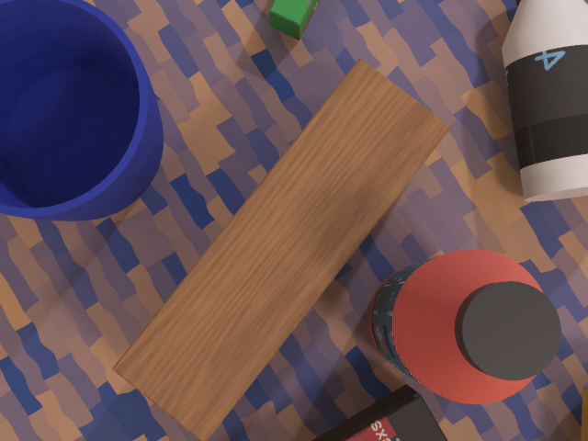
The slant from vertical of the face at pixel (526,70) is 37°.
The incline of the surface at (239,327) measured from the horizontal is 0°.
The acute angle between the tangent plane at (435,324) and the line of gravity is 23°.
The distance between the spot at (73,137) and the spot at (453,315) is 243 millimeters.
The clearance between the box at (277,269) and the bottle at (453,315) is 22 millimeters.
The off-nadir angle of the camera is 6°.
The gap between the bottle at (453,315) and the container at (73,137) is 122 millimeters.
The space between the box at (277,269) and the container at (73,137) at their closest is 48 millimeters.
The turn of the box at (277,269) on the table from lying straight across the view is 52°.
